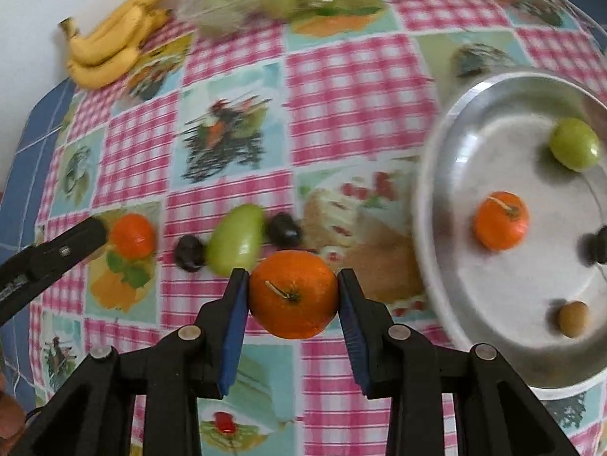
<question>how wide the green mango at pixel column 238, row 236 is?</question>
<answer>To grasp the green mango at pixel column 238, row 236, the gripper must open about 3.4 cm.</answer>
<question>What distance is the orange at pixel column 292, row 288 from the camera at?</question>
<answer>The distance between the lens and the orange at pixel column 292, row 288 is 10.7 cm.</answer>
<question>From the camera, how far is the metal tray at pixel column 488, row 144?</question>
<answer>In this image, the depth of the metal tray at pixel column 488, row 144 is roughly 18.5 cm.</answer>
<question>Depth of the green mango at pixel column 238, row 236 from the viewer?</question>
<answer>The range from the camera to the green mango at pixel column 238, row 236 is 19.3 cm.</answer>
